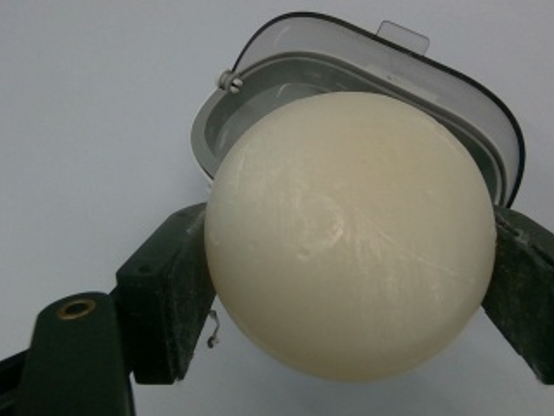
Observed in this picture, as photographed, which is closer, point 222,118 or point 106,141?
point 222,118

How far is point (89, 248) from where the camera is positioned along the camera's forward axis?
0.696 ft

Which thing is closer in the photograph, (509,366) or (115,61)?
(509,366)

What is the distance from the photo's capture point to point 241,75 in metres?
0.165

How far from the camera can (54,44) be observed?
0.273m

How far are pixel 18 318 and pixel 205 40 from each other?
18.9 centimetres

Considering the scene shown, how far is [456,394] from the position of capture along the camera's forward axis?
0.149m

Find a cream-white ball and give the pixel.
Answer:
(348, 234)

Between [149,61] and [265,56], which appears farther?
[149,61]

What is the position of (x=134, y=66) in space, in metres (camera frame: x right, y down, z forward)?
(-0.090, -0.090, 0.249)

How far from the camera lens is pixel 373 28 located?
21.6 cm

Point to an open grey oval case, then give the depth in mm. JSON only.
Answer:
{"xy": [293, 78], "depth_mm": 165}

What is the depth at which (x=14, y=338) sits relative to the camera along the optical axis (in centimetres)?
20.5

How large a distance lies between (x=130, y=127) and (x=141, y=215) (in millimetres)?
58

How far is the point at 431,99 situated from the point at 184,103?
14.6cm

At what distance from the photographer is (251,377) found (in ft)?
0.561

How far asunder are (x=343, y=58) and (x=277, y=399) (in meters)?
0.148

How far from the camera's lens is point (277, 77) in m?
0.165

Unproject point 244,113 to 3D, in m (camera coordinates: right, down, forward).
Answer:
(-0.014, -0.042, 0.170)
